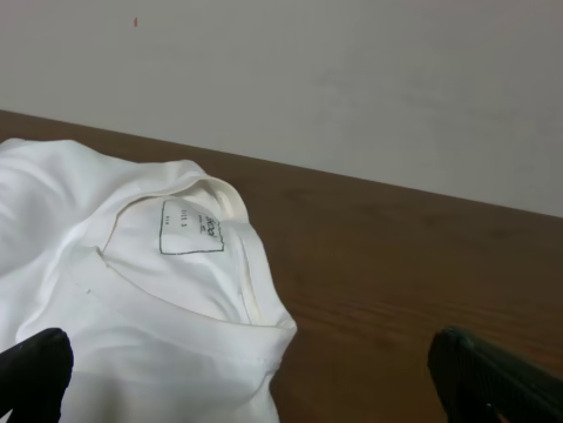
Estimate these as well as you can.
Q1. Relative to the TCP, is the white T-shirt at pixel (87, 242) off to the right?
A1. No.

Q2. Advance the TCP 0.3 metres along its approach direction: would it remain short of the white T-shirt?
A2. No.

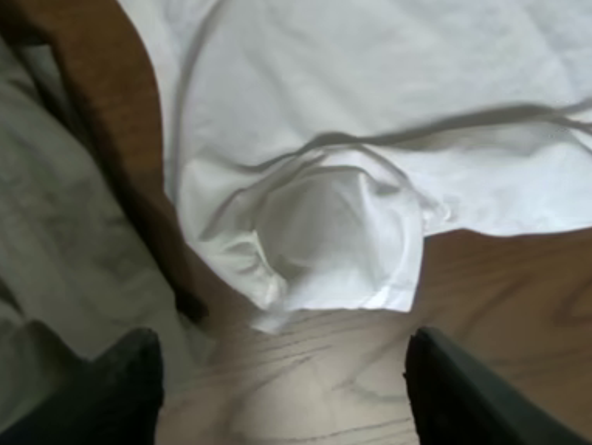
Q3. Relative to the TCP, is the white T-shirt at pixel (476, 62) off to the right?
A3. Yes.

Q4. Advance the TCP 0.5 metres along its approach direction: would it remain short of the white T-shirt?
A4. No.

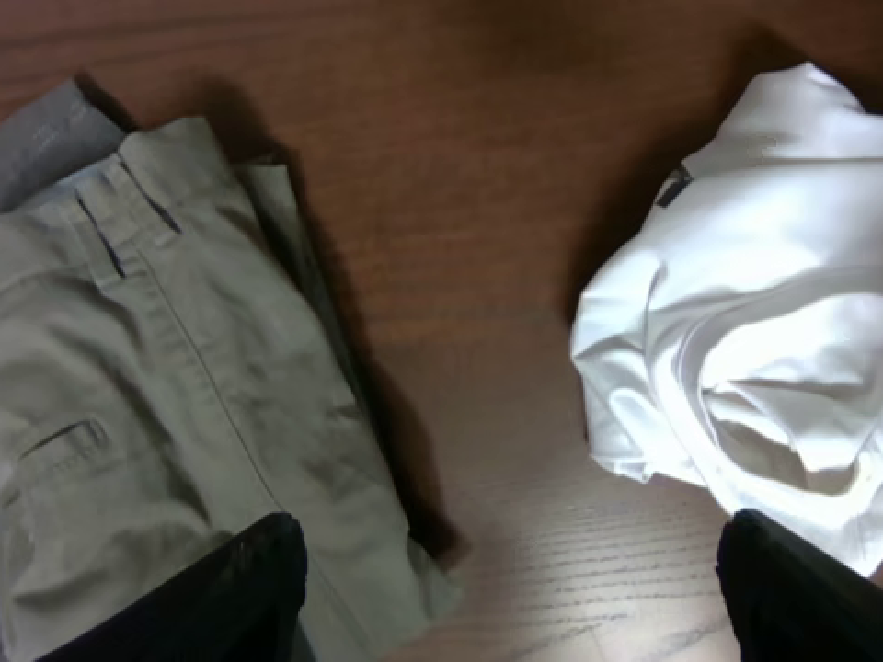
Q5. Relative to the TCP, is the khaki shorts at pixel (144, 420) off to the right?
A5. No.

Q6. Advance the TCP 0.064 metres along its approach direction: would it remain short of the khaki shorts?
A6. Yes.

